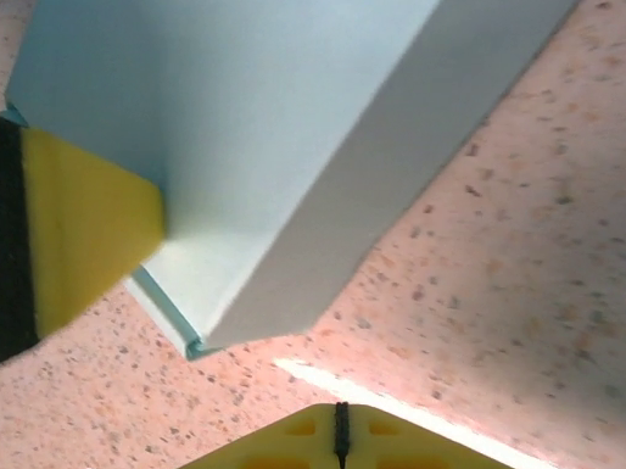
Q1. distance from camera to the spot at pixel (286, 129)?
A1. ~3.8 in.

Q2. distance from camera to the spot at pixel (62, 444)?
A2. ~8.3 in.

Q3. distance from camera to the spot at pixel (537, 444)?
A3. ~4.4 in.

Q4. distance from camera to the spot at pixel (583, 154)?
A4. ~4.1 in.

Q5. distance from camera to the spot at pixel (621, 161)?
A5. ~4.0 in.

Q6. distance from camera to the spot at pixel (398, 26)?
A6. ~3.3 in.

